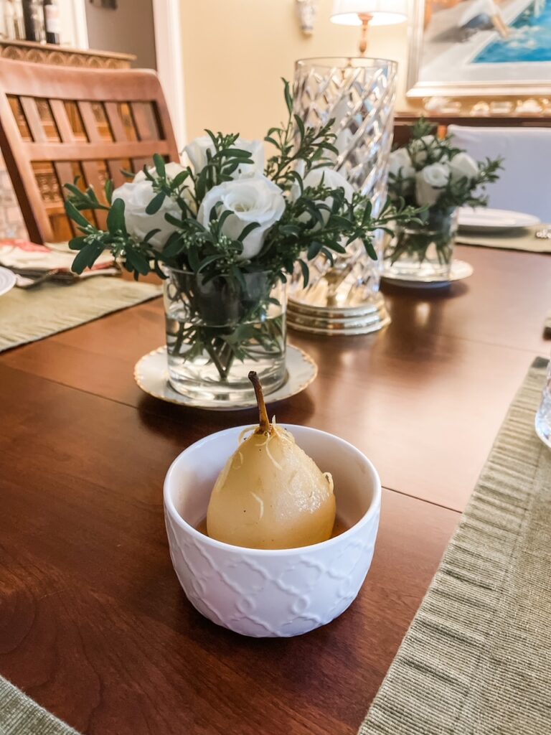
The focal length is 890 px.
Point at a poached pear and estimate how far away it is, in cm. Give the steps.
Pixel: (271, 492)
Edges: (252, 371), (280, 548)
Size in pixels = √((280 - 252)² + (548 - 371)²) = 179 px
Real size ≈ 10.0 cm
Distance = focal length × real size / size in pixels = 890 × 10.0 / 179 = 49.7 cm
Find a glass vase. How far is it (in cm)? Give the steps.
Pixel: (366, 174)
Edges: (341, 333), (353, 59)
Size in pixels = √((353 - 341)² + (333 - 59)²) = 274 px
Real size ≈ 27.1 cm
Distance = focal length × real size / size in pixels = 890 × 27.1 / 274 = 88.0 cm
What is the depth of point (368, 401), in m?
0.73
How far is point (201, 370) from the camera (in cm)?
71.4
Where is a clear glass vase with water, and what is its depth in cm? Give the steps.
Pixel: (224, 334)
Edges: (218, 277), (232, 400)
Size in pixels = √((232 - 218)² + (400 - 277)²) = 124 px
Real size ≈ 9.8 cm
Distance = focal length × real size / size in pixels = 890 × 9.8 / 124 = 70.3 cm
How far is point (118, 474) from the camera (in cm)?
62.6
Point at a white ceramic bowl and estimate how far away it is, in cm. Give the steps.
Pixel: (265, 571)
Edges: (171, 548), (374, 539)
Size in pixels = √((374 - 171)² + (548 - 539)²) = 203 px
Real size ≈ 11.2 cm
Distance = focal length × real size / size in pixels = 890 × 11.2 / 203 = 49.1 cm
